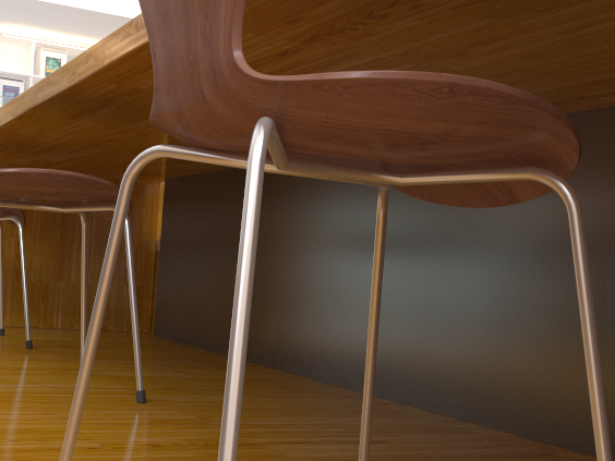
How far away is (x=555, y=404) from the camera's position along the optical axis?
1.60 m

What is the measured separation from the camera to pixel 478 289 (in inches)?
71.5

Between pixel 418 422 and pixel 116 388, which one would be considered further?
pixel 116 388

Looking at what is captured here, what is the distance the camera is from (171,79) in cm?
85

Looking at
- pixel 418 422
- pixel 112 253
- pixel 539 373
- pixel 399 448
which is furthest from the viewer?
pixel 418 422

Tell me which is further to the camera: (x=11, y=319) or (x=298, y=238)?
(x=11, y=319)

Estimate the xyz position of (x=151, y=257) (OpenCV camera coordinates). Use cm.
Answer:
(-58, 10, 356)

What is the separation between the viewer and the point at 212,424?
1.55 metres

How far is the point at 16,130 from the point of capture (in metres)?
2.38

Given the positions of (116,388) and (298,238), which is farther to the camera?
(298,238)

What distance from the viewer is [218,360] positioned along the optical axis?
2.68 m

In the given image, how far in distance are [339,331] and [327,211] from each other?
30cm

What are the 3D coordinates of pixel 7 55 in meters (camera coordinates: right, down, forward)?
(-2.87, -1.67, 9.32)

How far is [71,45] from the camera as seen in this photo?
30.0 feet

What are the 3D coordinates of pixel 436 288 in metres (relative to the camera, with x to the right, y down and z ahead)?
(0.26, 0.12, 1.93)

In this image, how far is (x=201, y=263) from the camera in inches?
121

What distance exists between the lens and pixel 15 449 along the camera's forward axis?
1229mm

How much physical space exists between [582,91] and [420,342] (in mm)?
688

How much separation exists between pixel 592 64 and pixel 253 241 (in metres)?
0.79

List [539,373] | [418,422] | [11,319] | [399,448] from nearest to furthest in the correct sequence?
[399,448] < [539,373] < [418,422] < [11,319]

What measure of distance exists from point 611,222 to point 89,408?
91cm

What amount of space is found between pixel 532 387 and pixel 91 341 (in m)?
0.95

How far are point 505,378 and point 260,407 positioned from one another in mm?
454
